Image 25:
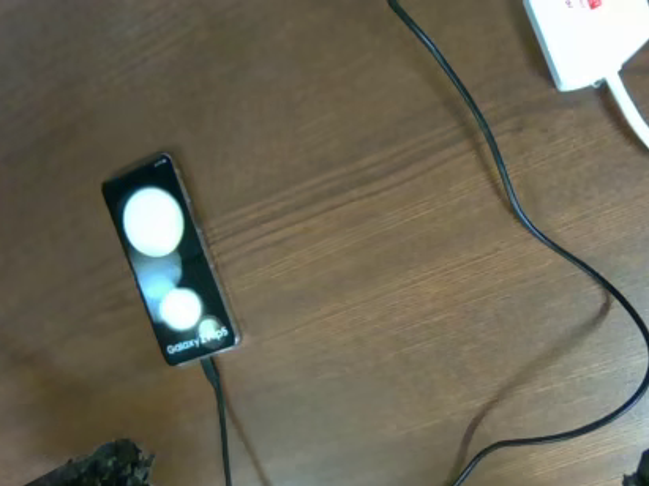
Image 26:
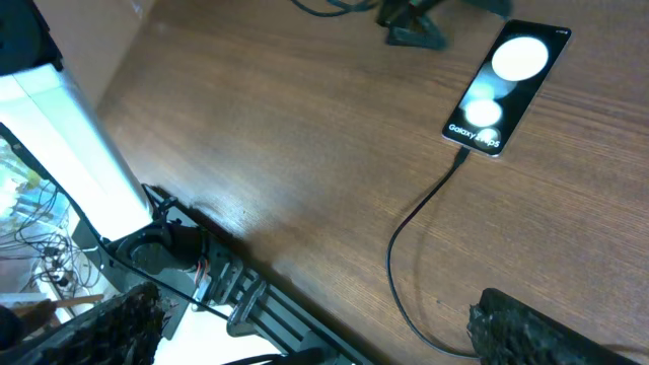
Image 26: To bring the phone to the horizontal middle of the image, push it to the left.
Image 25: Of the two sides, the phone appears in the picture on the left.
